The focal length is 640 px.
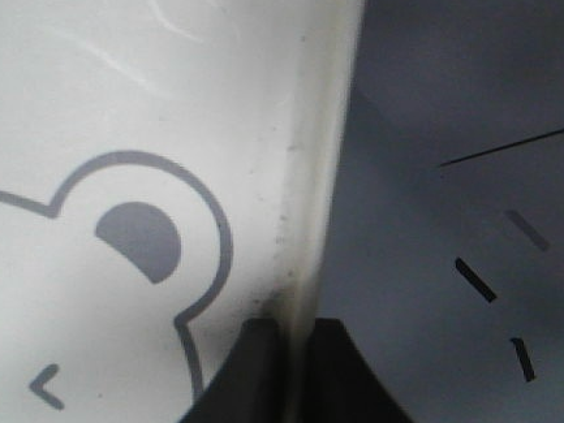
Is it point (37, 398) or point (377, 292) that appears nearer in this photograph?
point (37, 398)

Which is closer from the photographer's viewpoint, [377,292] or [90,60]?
[90,60]

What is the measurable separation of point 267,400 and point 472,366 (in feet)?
3.03

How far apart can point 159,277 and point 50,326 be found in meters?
0.02

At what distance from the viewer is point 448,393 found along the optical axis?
94.0 centimetres

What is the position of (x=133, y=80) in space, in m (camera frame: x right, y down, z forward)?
(-0.028, -0.025, 0.122)

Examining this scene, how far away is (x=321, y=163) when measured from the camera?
0.406ft

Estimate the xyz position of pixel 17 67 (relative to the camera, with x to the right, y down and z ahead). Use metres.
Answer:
(-0.048, -0.027, 0.121)

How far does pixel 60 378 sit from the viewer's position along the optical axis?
134mm

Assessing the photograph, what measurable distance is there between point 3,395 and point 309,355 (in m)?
0.07

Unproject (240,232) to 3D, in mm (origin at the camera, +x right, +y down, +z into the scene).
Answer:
(-8, 4, 128)

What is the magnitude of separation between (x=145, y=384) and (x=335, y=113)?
6.7cm

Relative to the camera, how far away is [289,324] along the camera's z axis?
0.13 meters

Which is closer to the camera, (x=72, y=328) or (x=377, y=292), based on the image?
(x=72, y=328)

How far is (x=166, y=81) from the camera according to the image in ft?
0.40

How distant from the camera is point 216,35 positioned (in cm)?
11.9

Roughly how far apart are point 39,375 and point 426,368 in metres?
0.87

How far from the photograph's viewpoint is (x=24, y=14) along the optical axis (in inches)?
4.63

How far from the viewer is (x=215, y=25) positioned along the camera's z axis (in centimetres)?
11.8

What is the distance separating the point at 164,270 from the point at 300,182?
0.03m

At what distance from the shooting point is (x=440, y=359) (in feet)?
3.10
